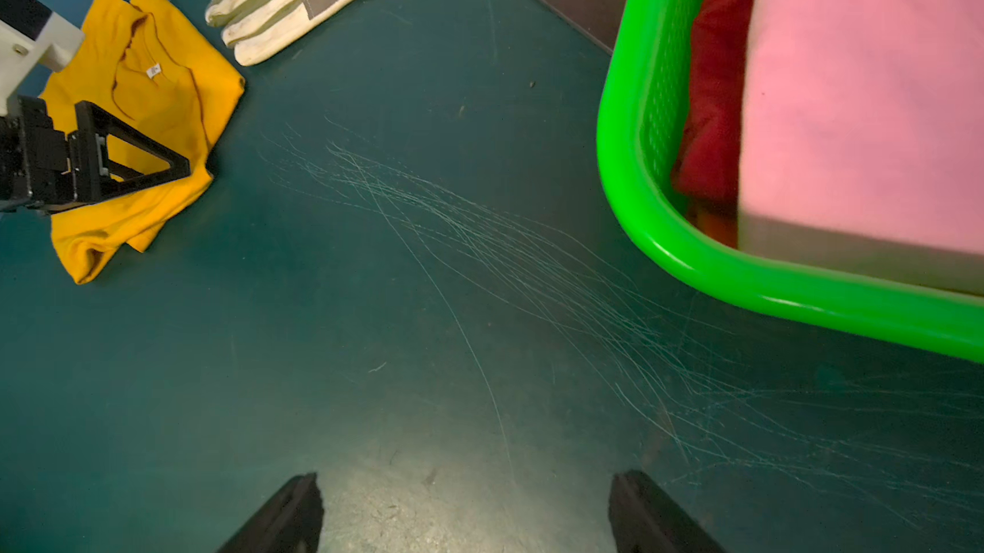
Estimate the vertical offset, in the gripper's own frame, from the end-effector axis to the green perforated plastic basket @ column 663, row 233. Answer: up 4.1 centimeters
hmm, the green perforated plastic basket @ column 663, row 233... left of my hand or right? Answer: right
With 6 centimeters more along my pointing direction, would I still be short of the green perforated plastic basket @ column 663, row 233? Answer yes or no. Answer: yes
